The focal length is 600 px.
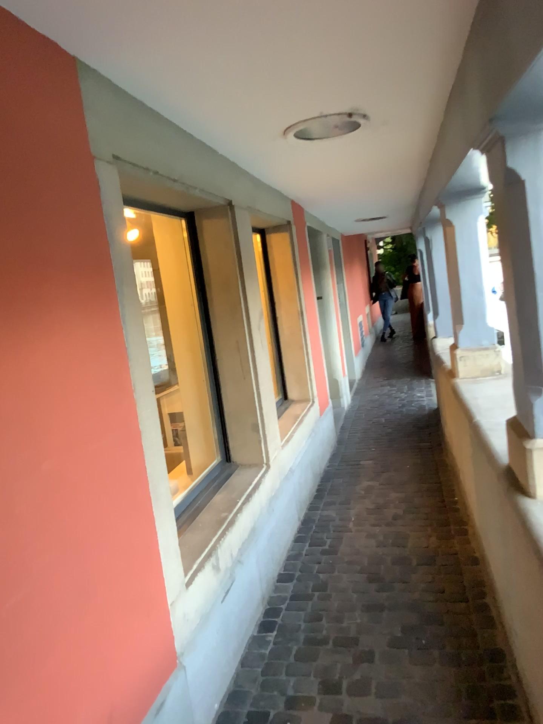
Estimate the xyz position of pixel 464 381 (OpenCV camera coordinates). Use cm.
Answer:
(112, 16, 346)

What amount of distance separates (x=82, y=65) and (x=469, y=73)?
1136mm

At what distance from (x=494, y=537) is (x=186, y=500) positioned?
1.30 m

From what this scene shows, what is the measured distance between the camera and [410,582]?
2.76 m

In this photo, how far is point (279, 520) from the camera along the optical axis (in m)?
3.25

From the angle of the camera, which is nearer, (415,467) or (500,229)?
(500,229)

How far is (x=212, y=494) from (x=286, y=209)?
2.43 meters

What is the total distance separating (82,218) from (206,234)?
153 centimetres

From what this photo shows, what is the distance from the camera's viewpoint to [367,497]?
3.86 meters

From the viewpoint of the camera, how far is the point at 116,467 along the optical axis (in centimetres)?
164

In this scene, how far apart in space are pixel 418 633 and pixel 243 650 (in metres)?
0.70

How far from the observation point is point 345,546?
3.21 m

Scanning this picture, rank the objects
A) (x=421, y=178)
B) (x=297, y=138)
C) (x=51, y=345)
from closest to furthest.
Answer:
1. (x=51, y=345)
2. (x=297, y=138)
3. (x=421, y=178)

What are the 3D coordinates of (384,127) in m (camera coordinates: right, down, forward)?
(0.53, -1.05, 2.79)

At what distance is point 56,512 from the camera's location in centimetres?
135

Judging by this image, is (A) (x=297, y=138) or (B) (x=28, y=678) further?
(A) (x=297, y=138)

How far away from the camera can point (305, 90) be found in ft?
6.95

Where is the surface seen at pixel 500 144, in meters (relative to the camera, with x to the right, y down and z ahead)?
(0.68, -0.62, 1.76)

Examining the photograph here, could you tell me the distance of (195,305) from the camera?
3172mm

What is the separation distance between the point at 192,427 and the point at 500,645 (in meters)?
1.77

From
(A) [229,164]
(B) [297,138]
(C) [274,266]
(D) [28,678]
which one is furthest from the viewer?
(C) [274,266]

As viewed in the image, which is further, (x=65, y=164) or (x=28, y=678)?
(x=65, y=164)

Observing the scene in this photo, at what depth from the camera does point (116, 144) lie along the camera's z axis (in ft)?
6.04
